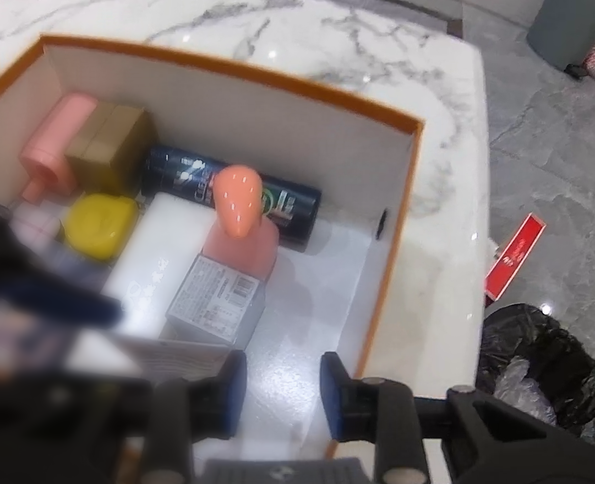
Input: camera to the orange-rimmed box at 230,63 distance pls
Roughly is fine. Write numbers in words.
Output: Twenty-three centimetres
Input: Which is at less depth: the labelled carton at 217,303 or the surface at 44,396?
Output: The surface at 44,396
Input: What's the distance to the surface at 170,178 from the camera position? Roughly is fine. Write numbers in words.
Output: Twenty-nine centimetres
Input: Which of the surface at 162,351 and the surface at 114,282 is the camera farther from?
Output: The surface at 114,282
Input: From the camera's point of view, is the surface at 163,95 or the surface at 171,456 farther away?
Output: The surface at 163,95
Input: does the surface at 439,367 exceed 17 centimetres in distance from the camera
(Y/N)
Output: Y
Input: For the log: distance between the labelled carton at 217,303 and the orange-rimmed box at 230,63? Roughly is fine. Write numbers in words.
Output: Fourteen centimetres
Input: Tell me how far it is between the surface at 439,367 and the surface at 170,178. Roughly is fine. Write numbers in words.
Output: Twenty-four centimetres
